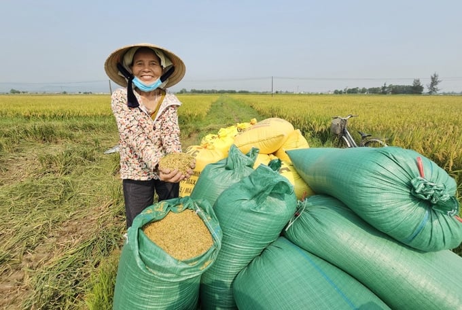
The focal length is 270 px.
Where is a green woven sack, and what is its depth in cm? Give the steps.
Location: (387, 192)
Edges: (288, 151), (460, 224)
Apparent span = √((460 − 288)² + (224 − 151)²) = 187 px
Real span ≈ 83.8 cm
Depth = focal length × real span / apparent span = 270 × 83.8 / 187 = 121.0 cm
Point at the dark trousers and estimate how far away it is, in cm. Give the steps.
Location: (145, 195)
Edges: (125, 203), (179, 183)
Apparent span = √((179 − 125)² + (203 − 183)²) = 58 px
Real span ≈ 37.4 cm
Depth = focal length × real span / apparent span = 270 × 37.4 / 58 = 174.1 cm
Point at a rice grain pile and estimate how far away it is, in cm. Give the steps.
Location: (180, 234)
Edges: (143, 228), (212, 240)
Apparent span = √((212 − 143)² + (240 − 228)²) = 70 px
Real span ≈ 30.3 cm
Depth = focal length × real span / apparent span = 270 × 30.3 / 70 = 116.9 cm
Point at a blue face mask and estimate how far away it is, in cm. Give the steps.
Location: (145, 86)
Edges: (133, 83), (159, 85)
Apparent span = √((159 − 133)² + (85 − 83)²) = 26 px
Real span ≈ 14.8 cm
Depth = focal length × real span / apparent span = 270 × 14.8 / 26 = 153.7 cm
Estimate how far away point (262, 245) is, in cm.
140.6
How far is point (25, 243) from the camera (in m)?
2.223
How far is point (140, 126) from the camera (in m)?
1.576
